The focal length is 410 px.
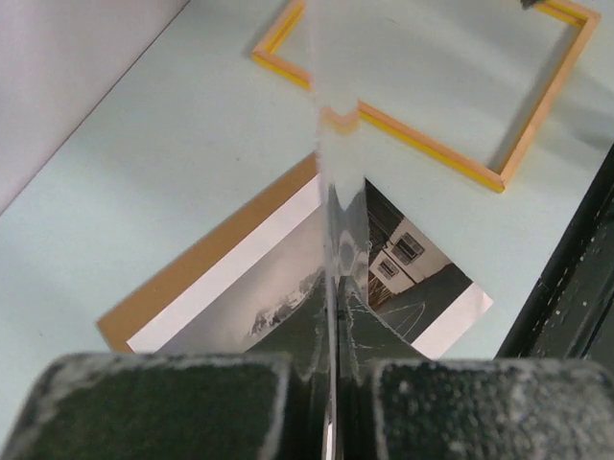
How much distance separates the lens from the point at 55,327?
60.1 cm

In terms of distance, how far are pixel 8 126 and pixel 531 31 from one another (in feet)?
2.578

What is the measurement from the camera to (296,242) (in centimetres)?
58.7

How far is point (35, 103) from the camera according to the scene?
601mm

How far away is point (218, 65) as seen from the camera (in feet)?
2.231

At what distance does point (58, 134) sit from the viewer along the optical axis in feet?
2.166

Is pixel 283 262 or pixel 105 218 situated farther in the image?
pixel 105 218

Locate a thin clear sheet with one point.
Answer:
[335, 163]

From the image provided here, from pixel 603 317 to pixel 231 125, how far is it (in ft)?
1.948

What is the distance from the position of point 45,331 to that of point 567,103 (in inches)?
32.63

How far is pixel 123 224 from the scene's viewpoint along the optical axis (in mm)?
628

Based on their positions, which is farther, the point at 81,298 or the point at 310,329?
the point at 81,298

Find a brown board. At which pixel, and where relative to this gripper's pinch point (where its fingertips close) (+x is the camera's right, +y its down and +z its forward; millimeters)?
(183, 276), offset (-182, 46, 446)

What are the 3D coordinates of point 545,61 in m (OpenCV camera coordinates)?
(0.374, -0.265, 0.614)

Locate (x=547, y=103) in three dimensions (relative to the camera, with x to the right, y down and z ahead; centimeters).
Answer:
(36.0, -18.9, 58.7)

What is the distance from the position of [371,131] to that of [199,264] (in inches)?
12.53

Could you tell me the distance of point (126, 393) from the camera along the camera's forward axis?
34 millimetres

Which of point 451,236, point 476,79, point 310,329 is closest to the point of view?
point 310,329

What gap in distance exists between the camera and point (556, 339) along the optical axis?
51.1cm
